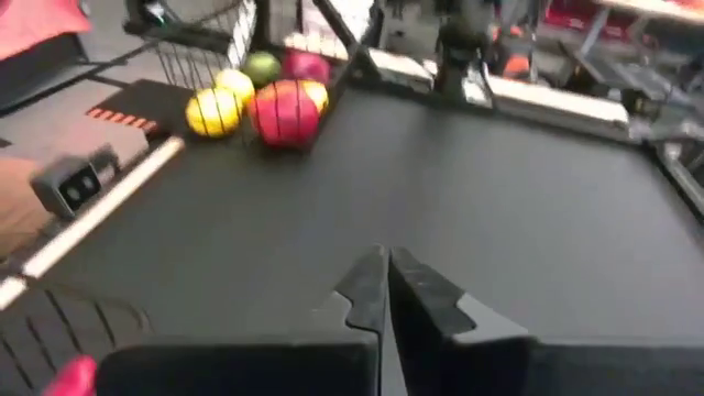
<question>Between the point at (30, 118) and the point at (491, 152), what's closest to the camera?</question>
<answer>Pretty sure it's the point at (491, 152).</answer>
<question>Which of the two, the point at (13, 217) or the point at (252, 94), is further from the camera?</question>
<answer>The point at (13, 217) lies farther out.</answer>
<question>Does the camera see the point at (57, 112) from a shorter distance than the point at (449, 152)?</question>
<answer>No</answer>
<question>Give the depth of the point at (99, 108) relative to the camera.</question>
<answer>It's 1924 mm away.</answer>
